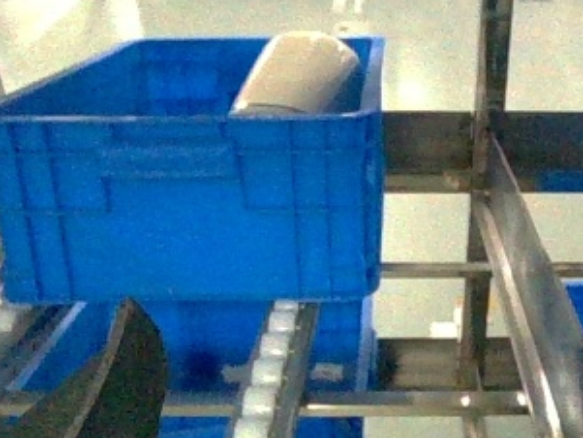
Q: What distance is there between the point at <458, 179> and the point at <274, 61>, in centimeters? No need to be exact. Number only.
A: 31
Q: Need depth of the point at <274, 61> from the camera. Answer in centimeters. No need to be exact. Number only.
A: 92
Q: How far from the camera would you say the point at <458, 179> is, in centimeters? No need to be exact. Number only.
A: 104
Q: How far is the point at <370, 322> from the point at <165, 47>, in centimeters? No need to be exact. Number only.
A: 49
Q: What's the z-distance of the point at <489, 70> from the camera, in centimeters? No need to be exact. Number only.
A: 95
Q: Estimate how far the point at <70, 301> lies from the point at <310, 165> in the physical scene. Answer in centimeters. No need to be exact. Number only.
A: 23
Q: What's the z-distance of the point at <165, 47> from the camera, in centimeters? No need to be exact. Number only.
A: 103
